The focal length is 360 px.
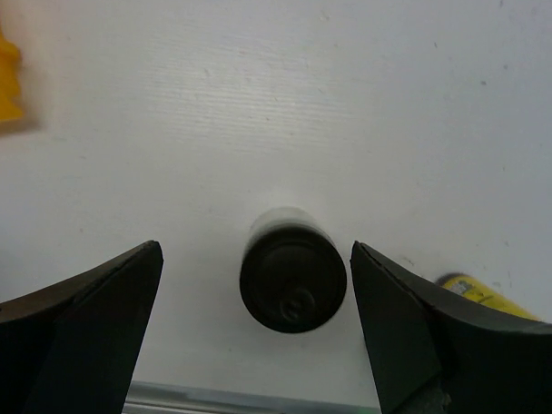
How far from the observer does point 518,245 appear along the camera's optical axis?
312mm

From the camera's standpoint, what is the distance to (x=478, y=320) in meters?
0.072

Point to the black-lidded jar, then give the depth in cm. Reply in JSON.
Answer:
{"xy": [292, 279], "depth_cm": 19.5}

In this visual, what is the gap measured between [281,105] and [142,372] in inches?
10.55

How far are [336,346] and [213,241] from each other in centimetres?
14.5

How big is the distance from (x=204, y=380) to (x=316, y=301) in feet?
0.603

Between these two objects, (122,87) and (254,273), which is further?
(122,87)

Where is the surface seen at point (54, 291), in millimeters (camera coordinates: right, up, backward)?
(-57, -22, -89)

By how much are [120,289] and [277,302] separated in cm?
10.5

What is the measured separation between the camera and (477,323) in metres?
0.069

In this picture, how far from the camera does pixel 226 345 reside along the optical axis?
31.6 cm

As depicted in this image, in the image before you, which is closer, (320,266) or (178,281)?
(320,266)

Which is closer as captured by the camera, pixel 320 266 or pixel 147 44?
pixel 320 266

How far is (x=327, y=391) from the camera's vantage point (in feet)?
1.058

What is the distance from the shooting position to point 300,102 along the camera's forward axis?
297mm

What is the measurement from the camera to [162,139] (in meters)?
0.297

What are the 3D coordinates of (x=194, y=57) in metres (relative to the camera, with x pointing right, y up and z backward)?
(-0.067, 0.123, -0.291)

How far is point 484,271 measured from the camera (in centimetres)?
31.4
